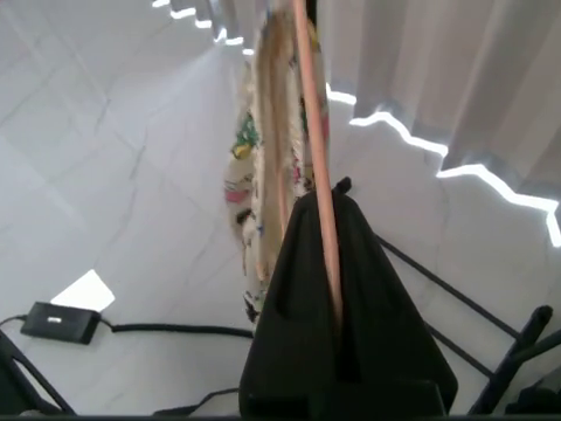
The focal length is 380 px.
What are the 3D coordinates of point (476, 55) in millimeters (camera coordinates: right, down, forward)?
(567, -449, 1070)

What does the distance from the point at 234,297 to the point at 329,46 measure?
39.04 inches

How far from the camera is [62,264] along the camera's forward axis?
4.248 ft

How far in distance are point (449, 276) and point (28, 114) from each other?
1866 millimetres

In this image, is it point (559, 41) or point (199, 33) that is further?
point (199, 33)

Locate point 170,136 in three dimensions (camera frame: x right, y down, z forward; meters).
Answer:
(-0.457, -0.308, 1.580)

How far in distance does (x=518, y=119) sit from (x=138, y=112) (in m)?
1.460

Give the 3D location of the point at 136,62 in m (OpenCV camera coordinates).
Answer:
(-0.705, -0.723, 1.858)

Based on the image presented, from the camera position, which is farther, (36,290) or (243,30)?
(243,30)

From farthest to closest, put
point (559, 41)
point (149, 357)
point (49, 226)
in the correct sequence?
1. point (49, 226)
2. point (149, 357)
3. point (559, 41)

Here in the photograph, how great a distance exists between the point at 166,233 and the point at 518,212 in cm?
119.3

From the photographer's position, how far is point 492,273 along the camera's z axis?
113.7cm

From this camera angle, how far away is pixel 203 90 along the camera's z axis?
170.8cm

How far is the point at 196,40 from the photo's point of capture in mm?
1906

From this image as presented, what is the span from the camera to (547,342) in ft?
2.638

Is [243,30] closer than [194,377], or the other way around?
[194,377]

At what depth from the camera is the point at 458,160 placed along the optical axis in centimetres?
131.9

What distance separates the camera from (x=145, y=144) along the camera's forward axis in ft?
5.140

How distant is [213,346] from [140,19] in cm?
180.4

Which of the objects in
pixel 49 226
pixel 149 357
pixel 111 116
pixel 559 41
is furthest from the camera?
pixel 111 116

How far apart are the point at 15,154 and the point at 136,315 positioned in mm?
948

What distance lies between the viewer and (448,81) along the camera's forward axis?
118.1cm

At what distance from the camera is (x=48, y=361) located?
1.127 metres
